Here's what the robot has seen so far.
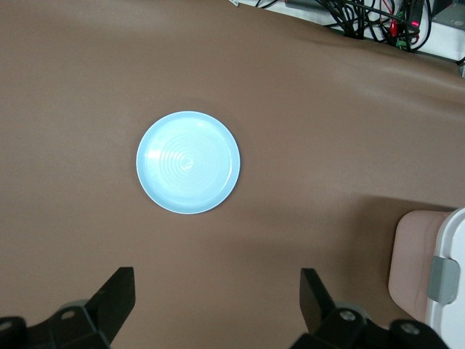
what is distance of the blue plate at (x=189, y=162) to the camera 20.4 in
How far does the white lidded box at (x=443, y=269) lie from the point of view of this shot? 16.1 in
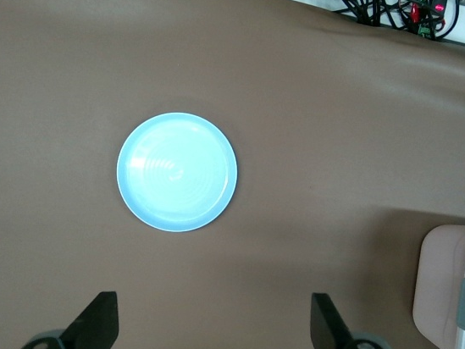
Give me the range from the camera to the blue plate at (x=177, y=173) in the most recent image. 20.6 in
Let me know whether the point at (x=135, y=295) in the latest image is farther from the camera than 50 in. No
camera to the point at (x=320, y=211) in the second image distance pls 21.5 in
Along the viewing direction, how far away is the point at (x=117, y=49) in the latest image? 20.9 in
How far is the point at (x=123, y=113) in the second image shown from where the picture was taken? 20.7 in
